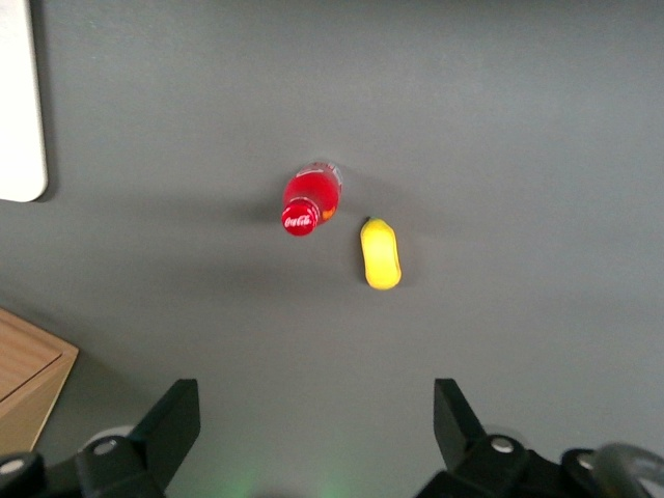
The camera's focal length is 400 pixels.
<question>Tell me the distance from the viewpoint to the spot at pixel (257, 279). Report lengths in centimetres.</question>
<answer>about 51.7 cm</answer>
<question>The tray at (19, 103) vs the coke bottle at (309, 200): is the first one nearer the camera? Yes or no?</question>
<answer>no</answer>
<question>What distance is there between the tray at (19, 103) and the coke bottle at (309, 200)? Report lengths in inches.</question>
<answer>about 15.4 in</answer>
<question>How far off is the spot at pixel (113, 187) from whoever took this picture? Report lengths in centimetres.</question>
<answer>about 48.5 cm</answer>
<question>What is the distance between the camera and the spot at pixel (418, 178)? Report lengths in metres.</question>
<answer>about 0.466 m</answer>
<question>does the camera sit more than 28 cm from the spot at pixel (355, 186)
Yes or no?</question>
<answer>yes</answer>
